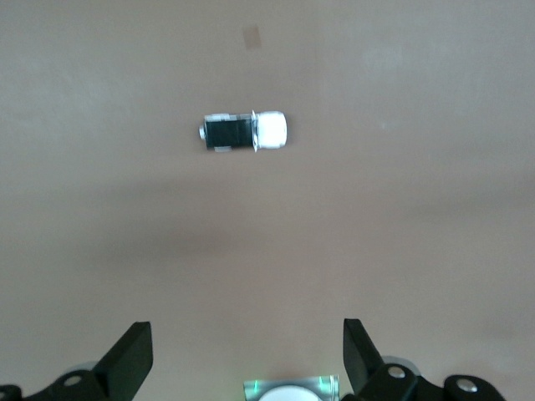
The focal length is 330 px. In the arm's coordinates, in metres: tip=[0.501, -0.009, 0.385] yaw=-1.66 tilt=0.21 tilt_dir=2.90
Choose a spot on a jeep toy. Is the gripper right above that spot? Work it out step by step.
Jeep toy: at (245, 132)
Where the gripper would land: (271, 172)
Gap right in the image ≈ -0.037 m
Gap up in the image ≈ 0.070 m
Image right, in the arm's axes = (cos(yaw), sin(yaw)) = (cos(-1.66), sin(-1.66)) = (-0.089, -0.996)
Image up, in the arm's axes = (-sin(yaw), cos(yaw)) = (0.996, -0.089)
Move = gap right × image right + gap up × image up = -0.037 × (-0.089, -0.996) + 0.070 × (0.996, -0.089) = (0.073, 0.031) m
Target = tip + move = (0.501, -0.009) + (0.073, 0.031) = (0.574, 0.022) m
Length of the move = √(0.073² + 0.031²) = 0.079 m
Lined up (within 0.02 m)? 0.079 ≥ 0.02, so no
